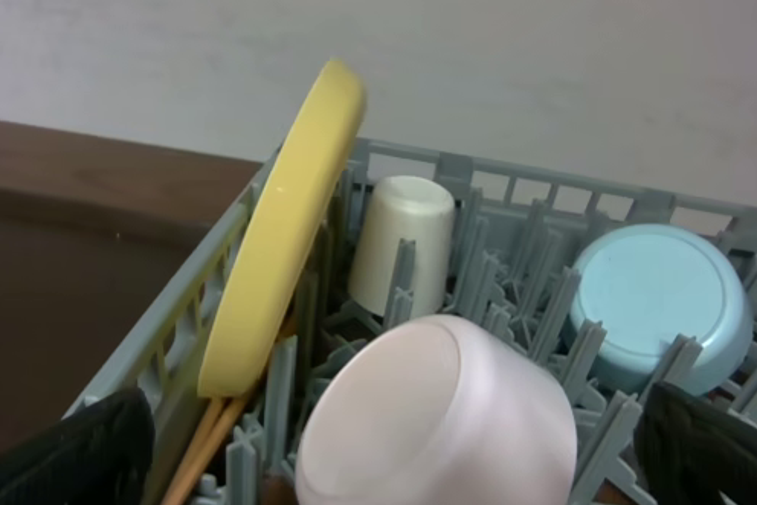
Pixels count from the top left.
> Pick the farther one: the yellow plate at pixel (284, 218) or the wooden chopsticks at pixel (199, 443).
The wooden chopsticks.
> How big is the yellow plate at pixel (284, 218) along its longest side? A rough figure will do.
About 15 centimeters.
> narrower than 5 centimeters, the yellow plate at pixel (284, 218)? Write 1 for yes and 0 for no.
1
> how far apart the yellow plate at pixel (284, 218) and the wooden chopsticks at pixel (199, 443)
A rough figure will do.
About 14 centimeters.
